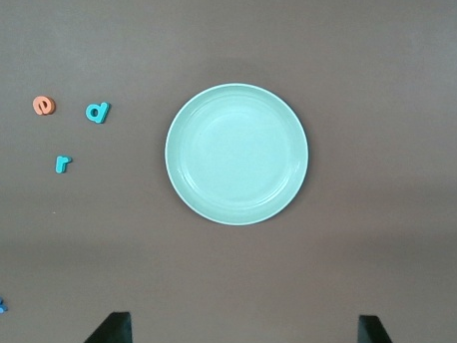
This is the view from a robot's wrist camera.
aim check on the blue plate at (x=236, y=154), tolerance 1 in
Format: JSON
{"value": false}
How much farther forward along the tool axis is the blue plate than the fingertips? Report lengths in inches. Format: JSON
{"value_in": 15.9}
